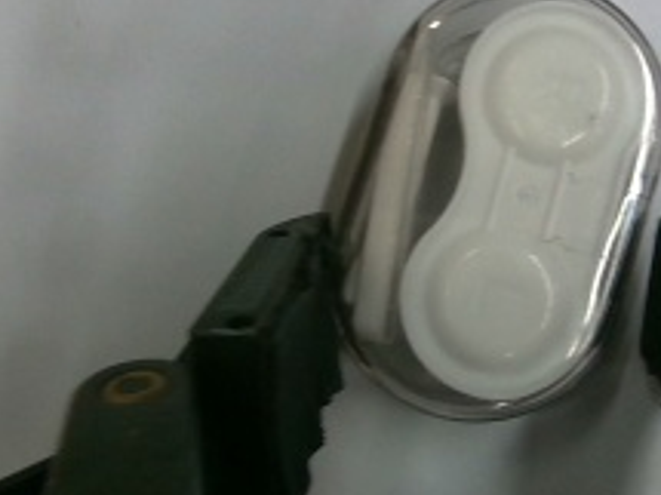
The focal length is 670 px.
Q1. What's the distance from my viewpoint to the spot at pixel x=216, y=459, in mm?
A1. Somewhere near 73 mm.

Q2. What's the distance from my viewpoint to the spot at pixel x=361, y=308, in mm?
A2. Somewhere near 91 mm.

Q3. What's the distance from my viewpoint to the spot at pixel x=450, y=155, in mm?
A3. Somewhere near 90 mm.

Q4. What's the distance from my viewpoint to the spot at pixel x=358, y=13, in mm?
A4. Somewhere near 113 mm.

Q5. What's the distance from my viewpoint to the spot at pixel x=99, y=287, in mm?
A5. Somewhere near 116 mm.

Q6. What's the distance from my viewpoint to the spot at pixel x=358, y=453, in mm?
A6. Somewhere near 106 mm.

